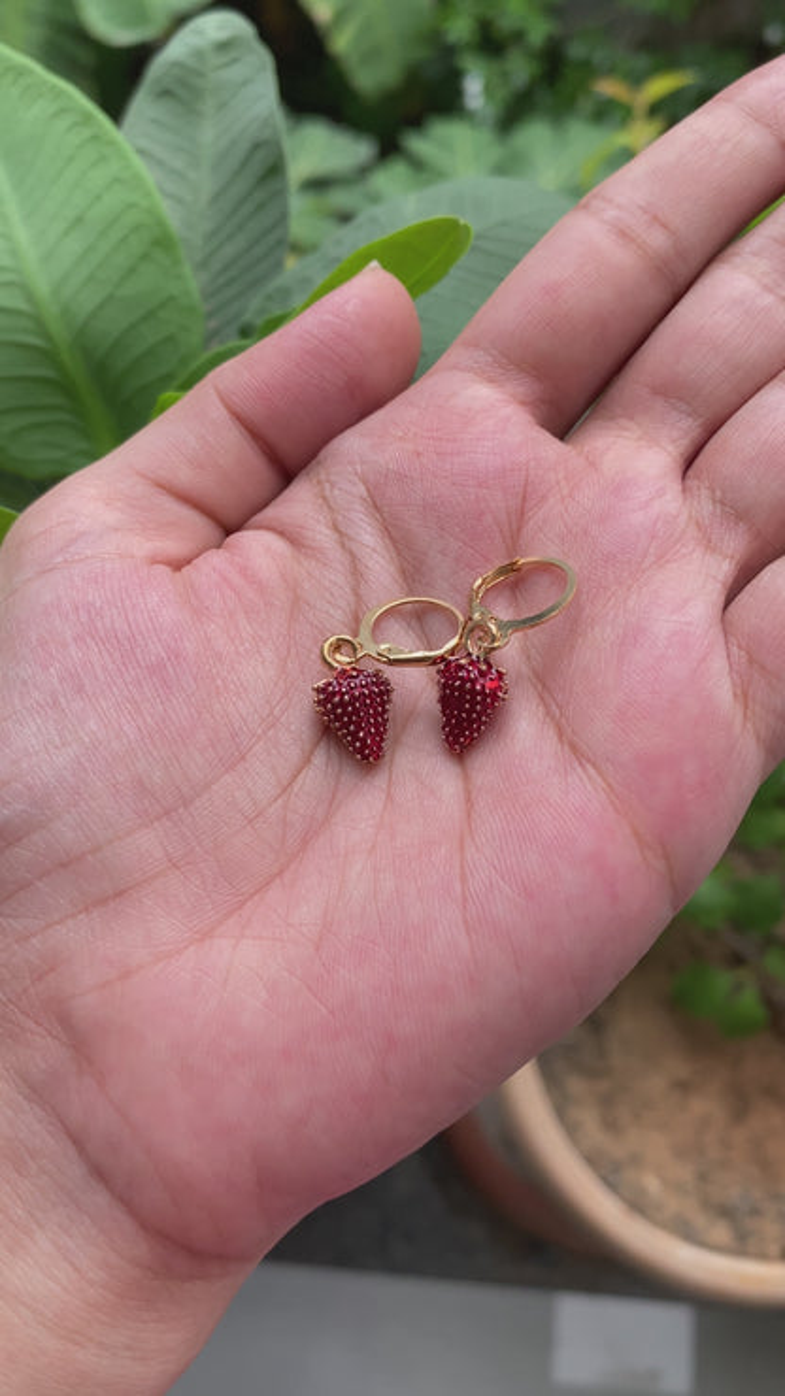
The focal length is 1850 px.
### How far away from the viewer does the gold hoop seen at column 495, row 625 sit?
Around 256 millimeters

### Depth reading at the spot at column 129, row 785?
Around 239 millimeters

### More than 180 millimeters between the camera and the red strawberry charm seen at column 357, row 710? Write 1 for yes and 0 for no.
1

### Checking: how far is the red strawberry charm seen at column 357, row 710 from the gold hoop seen at column 495, row 625?
Around 25 millimeters

